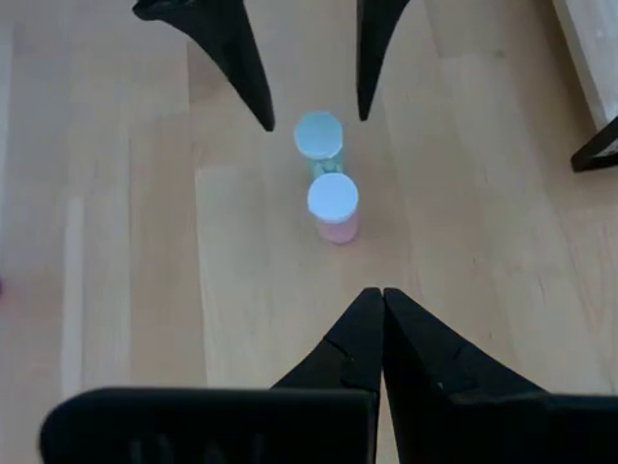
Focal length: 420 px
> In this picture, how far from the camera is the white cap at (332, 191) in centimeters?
around 21.9 cm
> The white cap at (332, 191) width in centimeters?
around 2.6 cm
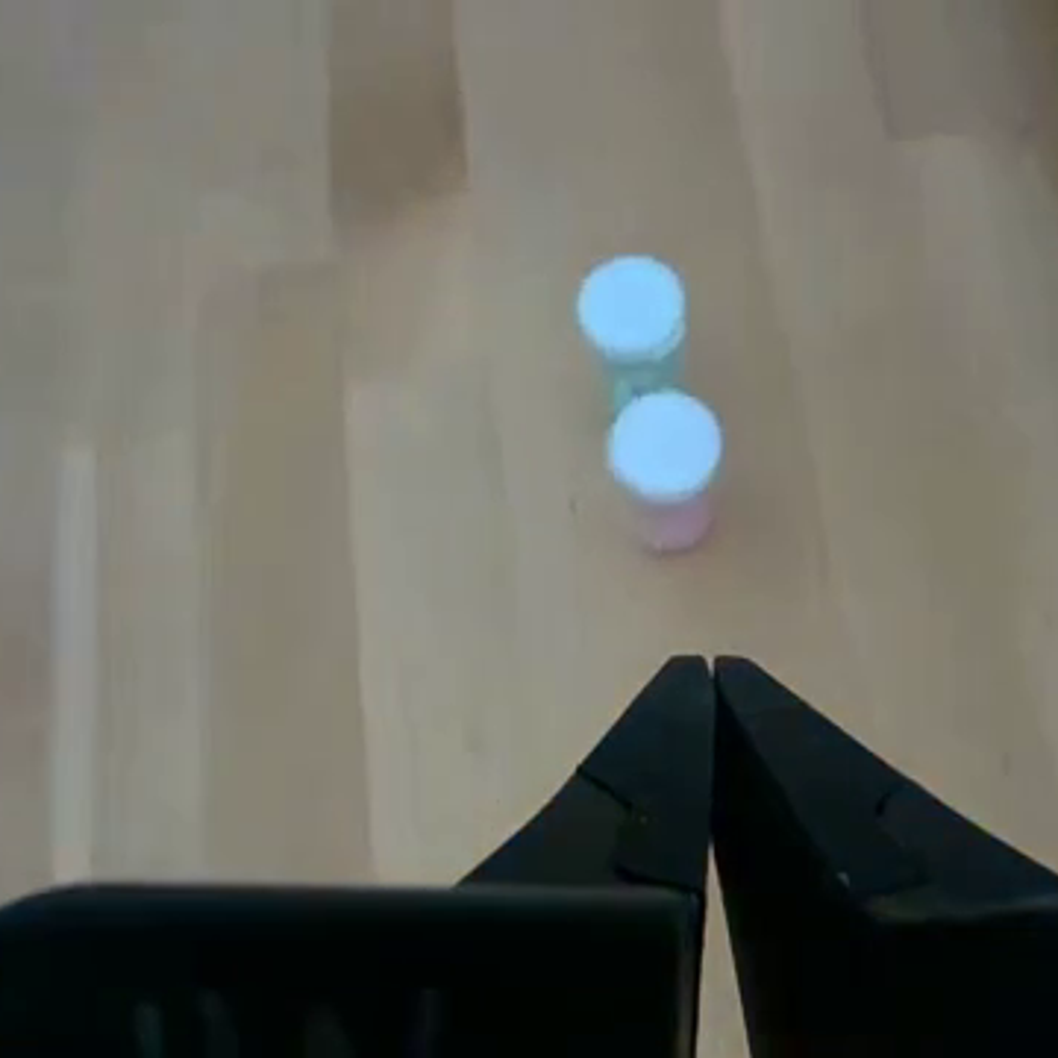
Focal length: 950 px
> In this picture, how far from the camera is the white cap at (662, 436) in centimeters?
around 22.6 cm
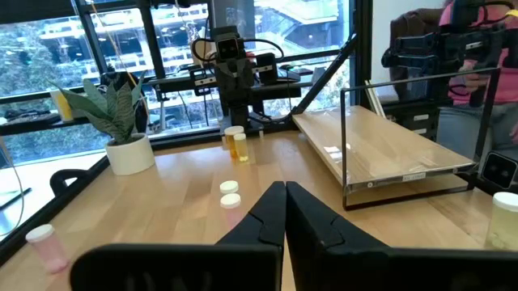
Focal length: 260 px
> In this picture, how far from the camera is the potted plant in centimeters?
around 56.6 cm
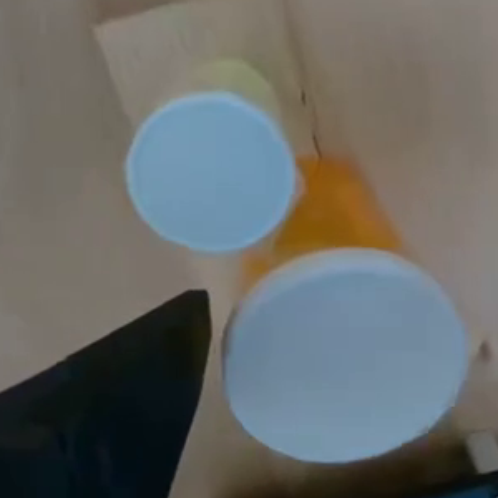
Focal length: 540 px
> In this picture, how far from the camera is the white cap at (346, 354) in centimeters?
around 9.3 cm
